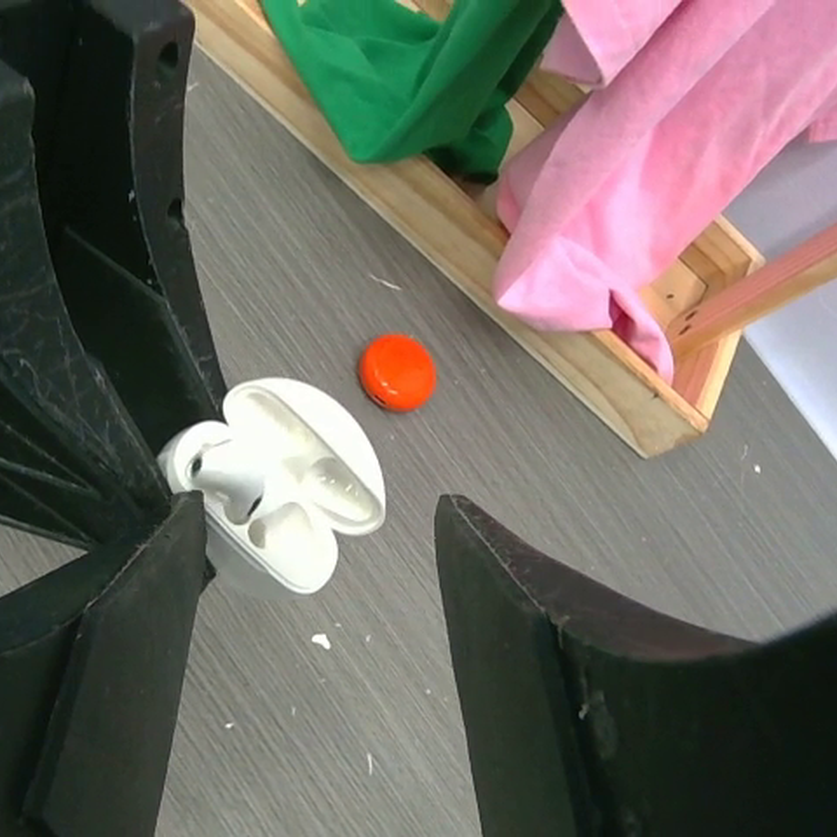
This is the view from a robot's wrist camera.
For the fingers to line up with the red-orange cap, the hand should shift 4 centimeters to the right.
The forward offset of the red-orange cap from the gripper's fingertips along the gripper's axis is 22 centimeters.
